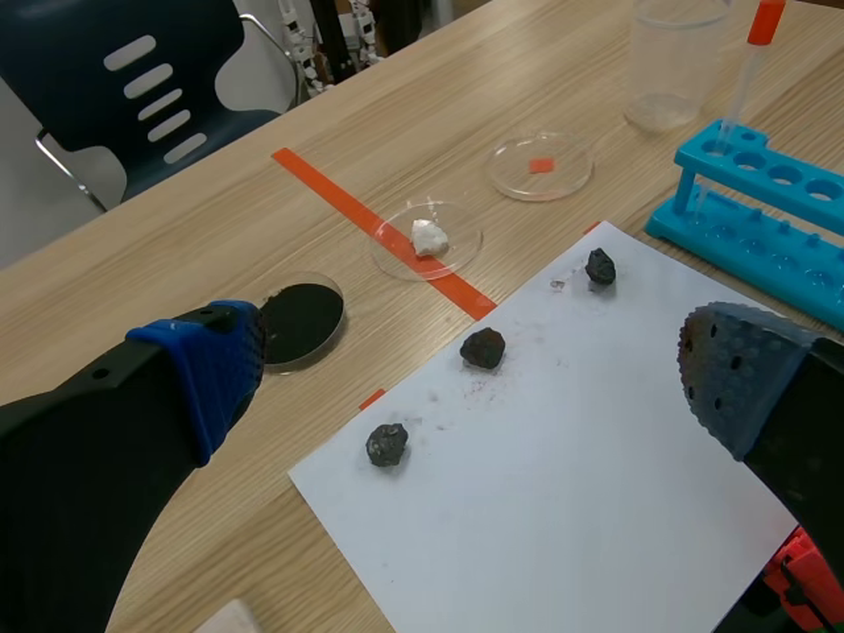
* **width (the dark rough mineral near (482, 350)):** 2.5 cm
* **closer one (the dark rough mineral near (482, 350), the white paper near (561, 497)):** The white paper
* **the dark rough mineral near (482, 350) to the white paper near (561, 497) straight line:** 10.1 cm
